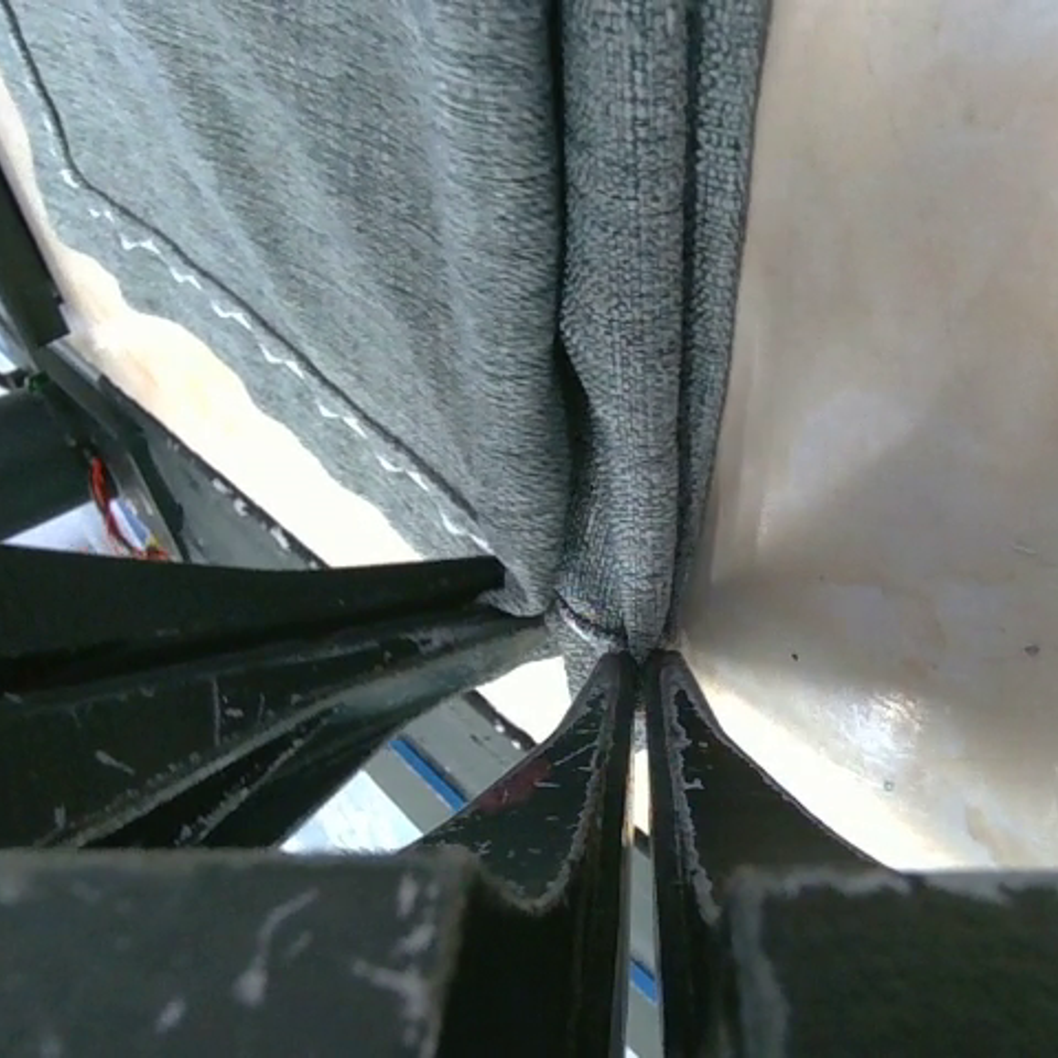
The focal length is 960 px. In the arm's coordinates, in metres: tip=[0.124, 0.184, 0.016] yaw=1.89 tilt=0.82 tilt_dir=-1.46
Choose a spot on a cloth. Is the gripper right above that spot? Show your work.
Cloth: pixel (479, 347)
Where the gripper would land: (675, 645)
Error right in the image: about -0.025 m
Error up in the image: about 0.049 m
Image right, in the arm's axes = (cos(yaw), sin(yaw)) = (cos(1.89), sin(1.89)) = (-0.314, 0.949)
Image up, in the arm's axes = (-sin(yaw), cos(yaw)) = (-0.949, -0.314)
Move = error right * image right + error up * image up = -0.025 * (-0.314, 0.949) + 0.049 * (-0.949, -0.314) = (-0.039, -0.039) m
Target = tip + move = (0.124, 0.184) + (-0.039, -0.039) = (0.085, 0.145) m
Length of the move = sqrt((-0.039)^2 + (-0.039)^2) = 0.055 m
Lined up (within 0.02 m)? 0.055 >= 0.02, so no
